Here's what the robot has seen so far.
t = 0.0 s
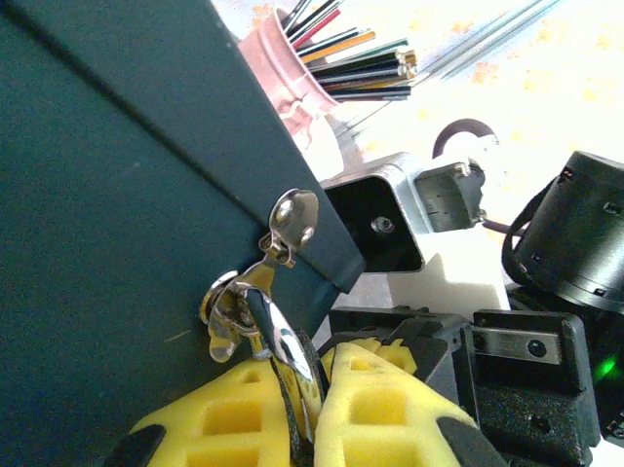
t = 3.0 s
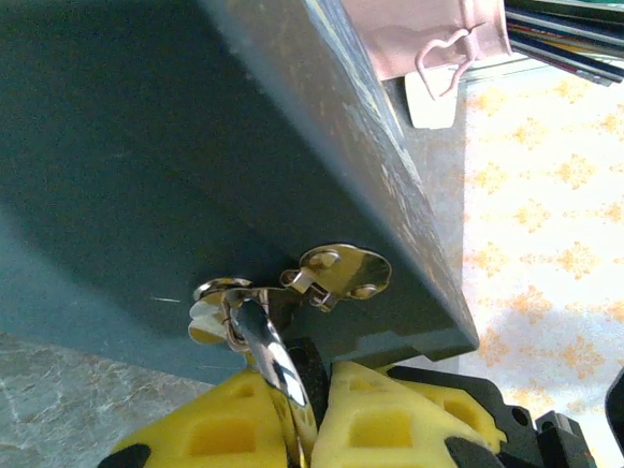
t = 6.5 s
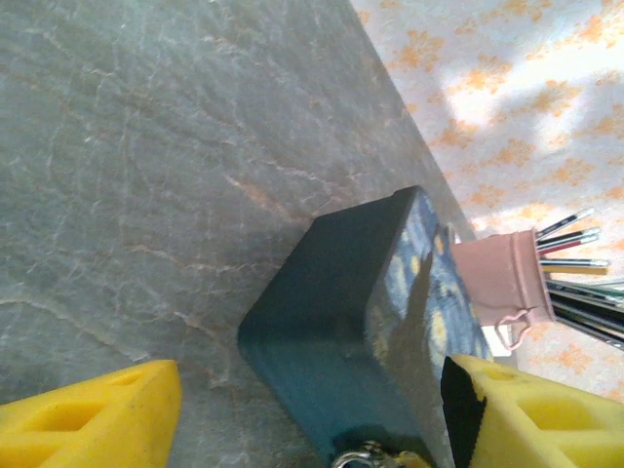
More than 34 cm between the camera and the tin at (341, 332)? No.
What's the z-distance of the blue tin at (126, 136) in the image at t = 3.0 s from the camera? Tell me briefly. Looks like 4.9 cm.
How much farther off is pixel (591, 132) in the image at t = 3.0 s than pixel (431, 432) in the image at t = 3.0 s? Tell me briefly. Roughly 60.1 cm.
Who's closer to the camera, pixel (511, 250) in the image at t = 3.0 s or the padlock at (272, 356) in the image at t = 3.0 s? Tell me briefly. The padlock at (272, 356) in the image at t = 3.0 s is closest.
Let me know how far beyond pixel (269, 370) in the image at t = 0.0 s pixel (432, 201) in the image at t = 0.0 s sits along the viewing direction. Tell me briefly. Pixel (432, 201) in the image at t = 0.0 s is farther by 5.4 cm.
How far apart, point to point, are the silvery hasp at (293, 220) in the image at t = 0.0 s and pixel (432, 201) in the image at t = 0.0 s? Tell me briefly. Approximately 6.3 cm.
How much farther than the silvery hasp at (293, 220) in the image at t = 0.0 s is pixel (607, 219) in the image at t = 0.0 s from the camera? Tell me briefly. 6.1 cm, approximately.
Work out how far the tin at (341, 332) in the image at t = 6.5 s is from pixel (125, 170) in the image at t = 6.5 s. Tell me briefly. approx 11.1 cm
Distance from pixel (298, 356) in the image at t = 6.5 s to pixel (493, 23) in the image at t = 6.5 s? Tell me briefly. My estimate is 45.6 cm.
